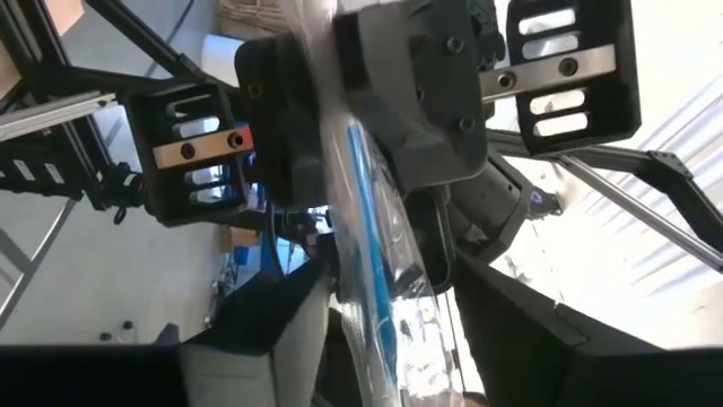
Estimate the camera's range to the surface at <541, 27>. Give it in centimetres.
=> The surface at <541, 27> lies at roughly 13.5 cm from the camera.
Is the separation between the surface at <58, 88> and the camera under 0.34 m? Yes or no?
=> No.
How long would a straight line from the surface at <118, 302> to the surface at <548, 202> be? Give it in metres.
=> Straight-line distance, the surface at <118, 302> to the surface at <548, 202>: 3.263 m.
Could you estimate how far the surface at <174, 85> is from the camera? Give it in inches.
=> Seen from the camera, the surface at <174, 85> lies at a depth of 5.8 in.
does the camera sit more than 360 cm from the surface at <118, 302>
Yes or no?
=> No.
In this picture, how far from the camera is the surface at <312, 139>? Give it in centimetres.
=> Along the camera's viewing axis, the surface at <312, 139> is 12.1 cm out.
